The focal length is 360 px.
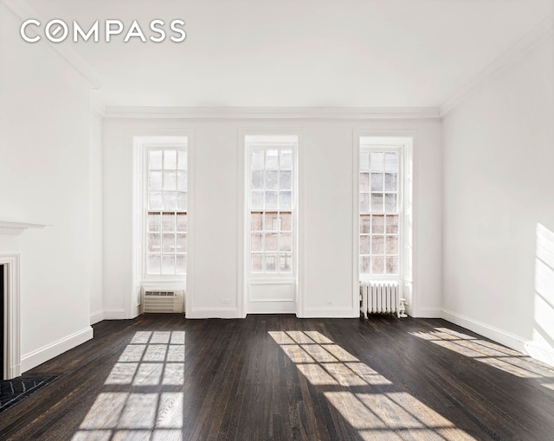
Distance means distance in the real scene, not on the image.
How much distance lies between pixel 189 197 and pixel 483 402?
4556 millimetres

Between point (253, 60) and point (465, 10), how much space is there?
2.22 m

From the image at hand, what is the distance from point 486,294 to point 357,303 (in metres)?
1.82

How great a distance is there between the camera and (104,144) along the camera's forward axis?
5.75 m

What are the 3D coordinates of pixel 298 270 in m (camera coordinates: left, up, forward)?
(-0.34, -0.80, 5.77)

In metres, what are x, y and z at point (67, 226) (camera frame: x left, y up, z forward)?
(2.41, -0.07, 4.14)

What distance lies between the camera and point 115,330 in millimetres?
4973

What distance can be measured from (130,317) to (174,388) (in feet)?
9.86

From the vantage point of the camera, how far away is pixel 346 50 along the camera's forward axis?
4008 mm

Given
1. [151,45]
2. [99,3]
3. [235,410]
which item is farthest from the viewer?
[151,45]

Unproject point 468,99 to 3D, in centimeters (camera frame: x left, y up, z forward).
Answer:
(-269, 170, 505)

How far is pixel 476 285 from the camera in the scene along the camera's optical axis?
4859 millimetres

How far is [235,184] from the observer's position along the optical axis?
577 cm

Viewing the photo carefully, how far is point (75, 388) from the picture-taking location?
305 cm

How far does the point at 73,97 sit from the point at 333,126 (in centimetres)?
367

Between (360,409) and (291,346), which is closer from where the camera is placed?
(360,409)

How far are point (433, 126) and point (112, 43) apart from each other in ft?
15.6

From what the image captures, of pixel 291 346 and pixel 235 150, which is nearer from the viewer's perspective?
pixel 291 346

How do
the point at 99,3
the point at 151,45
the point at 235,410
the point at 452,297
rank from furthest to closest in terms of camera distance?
the point at 452,297, the point at 151,45, the point at 99,3, the point at 235,410

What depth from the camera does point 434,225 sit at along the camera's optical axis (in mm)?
5797

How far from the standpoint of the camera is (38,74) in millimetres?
3652

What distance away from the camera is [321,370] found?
3.48 metres

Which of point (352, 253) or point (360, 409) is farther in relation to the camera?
point (352, 253)
